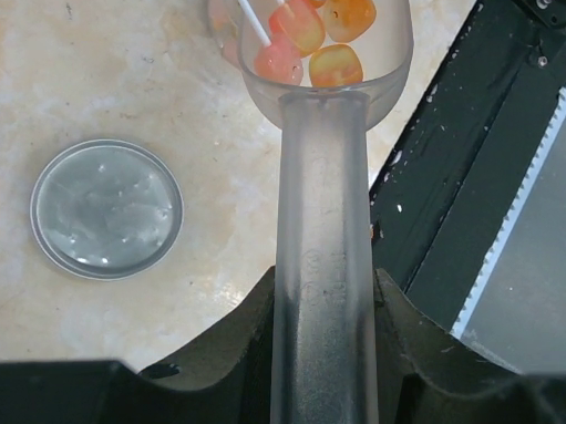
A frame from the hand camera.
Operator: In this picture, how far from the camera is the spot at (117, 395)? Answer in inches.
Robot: 1.4 inches
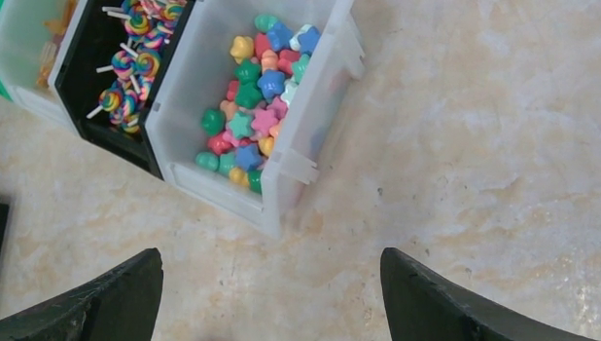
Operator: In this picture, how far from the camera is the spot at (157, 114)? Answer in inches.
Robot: 12.6 inches
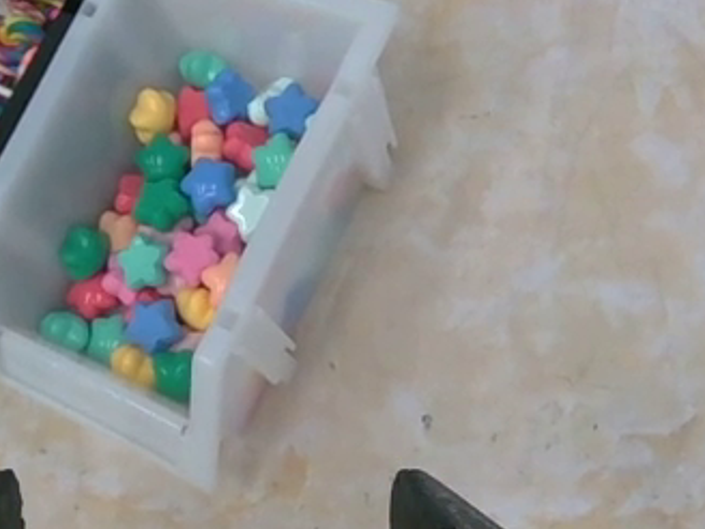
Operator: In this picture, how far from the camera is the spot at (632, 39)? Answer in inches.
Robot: 15.7 inches
